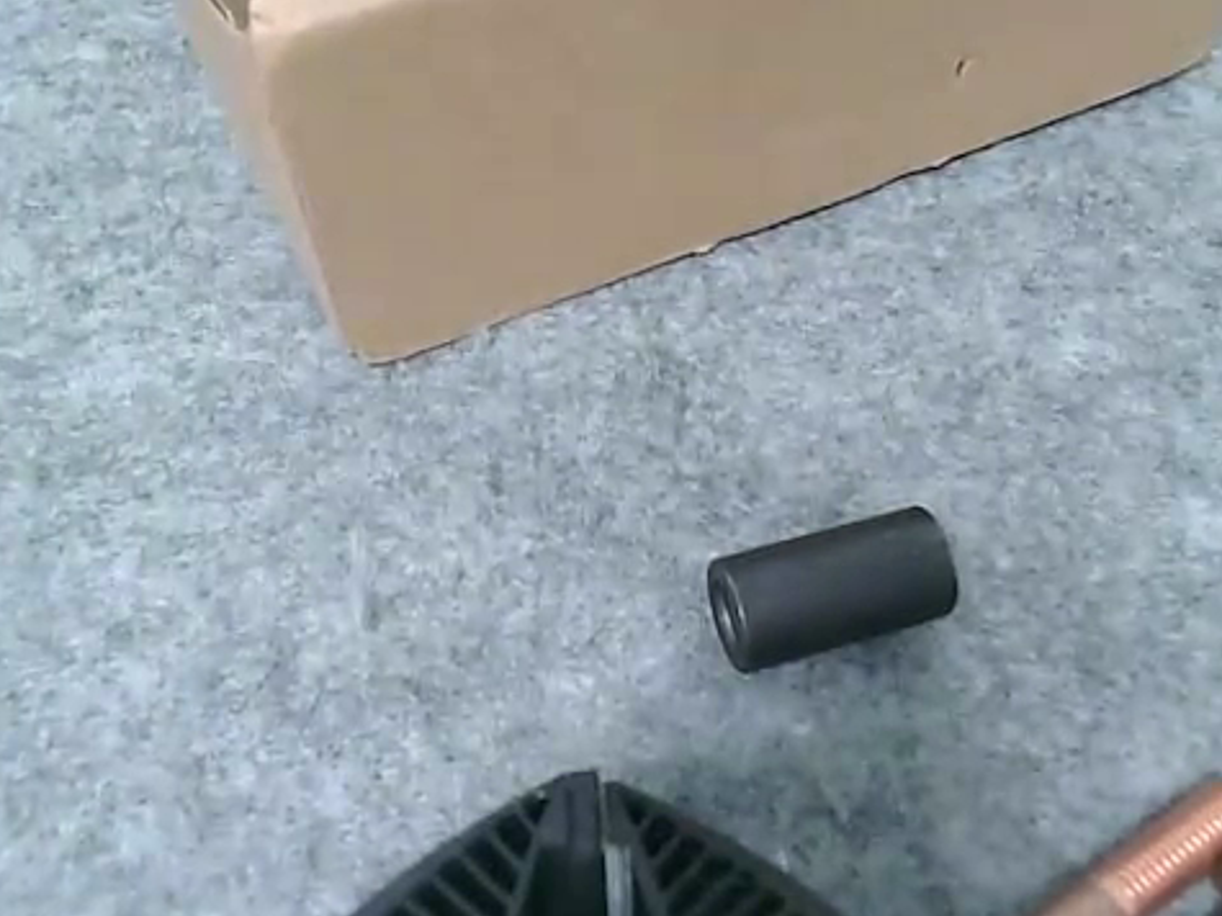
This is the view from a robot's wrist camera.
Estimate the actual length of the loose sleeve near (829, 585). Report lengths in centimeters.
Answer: About 3.7 centimetres.
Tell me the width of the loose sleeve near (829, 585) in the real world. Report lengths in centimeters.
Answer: About 1.7 centimetres.
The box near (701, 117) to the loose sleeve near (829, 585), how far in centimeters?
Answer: About 8.0 centimetres.
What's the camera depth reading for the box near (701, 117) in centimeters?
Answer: About 18.8 centimetres.
